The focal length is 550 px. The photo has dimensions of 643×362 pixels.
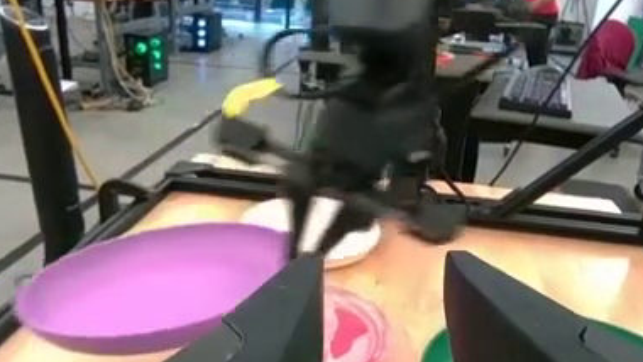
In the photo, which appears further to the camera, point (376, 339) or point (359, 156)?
point (376, 339)

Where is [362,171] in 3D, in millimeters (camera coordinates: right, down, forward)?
(29, -6, 385)

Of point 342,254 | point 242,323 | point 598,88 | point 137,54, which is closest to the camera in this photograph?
point 242,323

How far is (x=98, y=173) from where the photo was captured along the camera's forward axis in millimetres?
2928

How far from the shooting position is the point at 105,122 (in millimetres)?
3762

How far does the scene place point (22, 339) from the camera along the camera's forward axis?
1.742 feet

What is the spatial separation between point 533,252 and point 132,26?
14.619ft

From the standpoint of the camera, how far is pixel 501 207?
0.823 m

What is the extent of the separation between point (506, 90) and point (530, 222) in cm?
58.8

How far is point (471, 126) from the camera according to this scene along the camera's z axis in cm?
121.5

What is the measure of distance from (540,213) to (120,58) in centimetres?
425.2

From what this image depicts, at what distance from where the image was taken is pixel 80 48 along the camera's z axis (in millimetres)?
4558

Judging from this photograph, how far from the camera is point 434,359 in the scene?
484 millimetres

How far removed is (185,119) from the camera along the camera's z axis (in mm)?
3911

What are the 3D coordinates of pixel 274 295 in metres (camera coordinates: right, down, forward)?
(-0.007, 0.018, 0.085)

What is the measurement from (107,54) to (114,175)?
5.549 ft

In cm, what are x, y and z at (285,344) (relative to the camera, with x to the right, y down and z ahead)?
(-0.5, 2.0, 6.8)

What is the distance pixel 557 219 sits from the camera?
32.67 inches

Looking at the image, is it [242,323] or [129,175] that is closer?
[242,323]

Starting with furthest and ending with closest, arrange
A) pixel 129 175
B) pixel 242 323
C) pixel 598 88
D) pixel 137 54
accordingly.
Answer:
pixel 137 54 → pixel 129 175 → pixel 598 88 → pixel 242 323

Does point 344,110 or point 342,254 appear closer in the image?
point 344,110

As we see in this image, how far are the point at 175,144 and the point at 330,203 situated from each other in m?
3.140

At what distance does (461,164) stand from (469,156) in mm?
51
